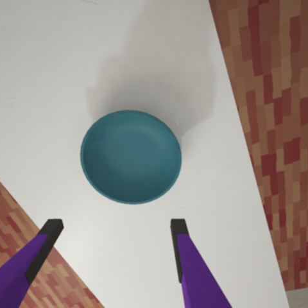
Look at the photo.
Find the distance between the bowl seen at [131, 157] and the camera. Round it.
Answer:
19 centimetres
Of the two, pixel [52, 307] and pixel [107, 20], which is closest to the camera?
Answer:
pixel [107, 20]
For this image, determine the depth of pixel [156, 7]. Round it.
Answer:
15 centimetres
the depth at pixel [264, 153]? Round it.
Answer:
19 centimetres
Report the depth value at pixel [177, 83]. Round it.
Answer:
17 centimetres
